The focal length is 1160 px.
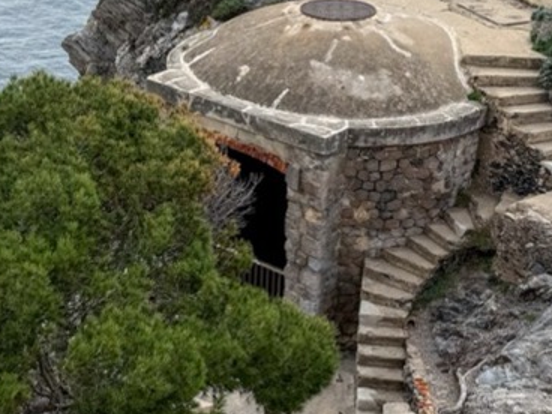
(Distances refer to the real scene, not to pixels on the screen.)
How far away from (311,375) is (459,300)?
10262mm

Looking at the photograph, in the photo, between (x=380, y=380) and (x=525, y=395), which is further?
(x=380, y=380)

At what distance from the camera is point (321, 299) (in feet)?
91.2

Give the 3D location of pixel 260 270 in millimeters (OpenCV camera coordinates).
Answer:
(-414, 1605, 29591)

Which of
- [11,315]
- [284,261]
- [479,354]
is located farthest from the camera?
[284,261]

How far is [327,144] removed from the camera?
26.0 meters

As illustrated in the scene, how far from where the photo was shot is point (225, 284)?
645 inches

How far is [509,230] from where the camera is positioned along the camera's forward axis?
26011 mm

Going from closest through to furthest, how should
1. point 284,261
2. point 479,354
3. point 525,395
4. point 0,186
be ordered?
point 0,186 < point 525,395 < point 479,354 < point 284,261

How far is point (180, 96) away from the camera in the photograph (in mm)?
27752

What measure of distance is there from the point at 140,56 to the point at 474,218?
13.3 m

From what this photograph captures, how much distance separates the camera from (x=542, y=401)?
65.6ft

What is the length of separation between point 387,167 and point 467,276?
9.89 feet

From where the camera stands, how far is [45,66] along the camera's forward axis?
197ft

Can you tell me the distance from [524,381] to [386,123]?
768 centimetres

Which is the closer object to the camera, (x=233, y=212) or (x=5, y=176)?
(x=5, y=176)

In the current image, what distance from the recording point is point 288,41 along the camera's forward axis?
2891cm

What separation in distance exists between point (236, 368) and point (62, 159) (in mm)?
3788

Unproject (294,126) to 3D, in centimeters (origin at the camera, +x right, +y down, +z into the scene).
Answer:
(40, -180, 2628)

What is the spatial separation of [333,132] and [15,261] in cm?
1389

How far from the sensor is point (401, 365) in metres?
25.7

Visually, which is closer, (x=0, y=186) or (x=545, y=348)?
(x=0, y=186)

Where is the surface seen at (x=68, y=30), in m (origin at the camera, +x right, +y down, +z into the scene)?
(-11.83, -10.09, 65.56)
